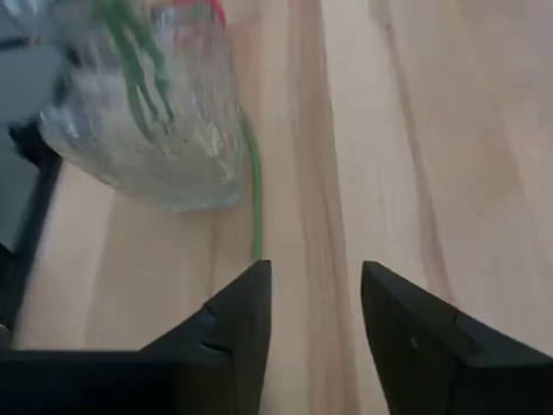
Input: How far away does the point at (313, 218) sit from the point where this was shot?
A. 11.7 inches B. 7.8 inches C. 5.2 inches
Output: B. 7.8 inches
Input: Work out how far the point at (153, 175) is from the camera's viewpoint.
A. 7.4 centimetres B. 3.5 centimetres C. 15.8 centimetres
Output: C. 15.8 centimetres
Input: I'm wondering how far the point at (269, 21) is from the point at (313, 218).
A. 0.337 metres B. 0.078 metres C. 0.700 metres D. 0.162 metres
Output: D. 0.162 metres
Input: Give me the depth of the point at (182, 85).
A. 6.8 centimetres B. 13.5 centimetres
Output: B. 13.5 centimetres
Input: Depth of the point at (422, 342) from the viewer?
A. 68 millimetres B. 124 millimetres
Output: A. 68 millimetres
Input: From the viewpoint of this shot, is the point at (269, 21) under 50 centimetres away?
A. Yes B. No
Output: A. Yes
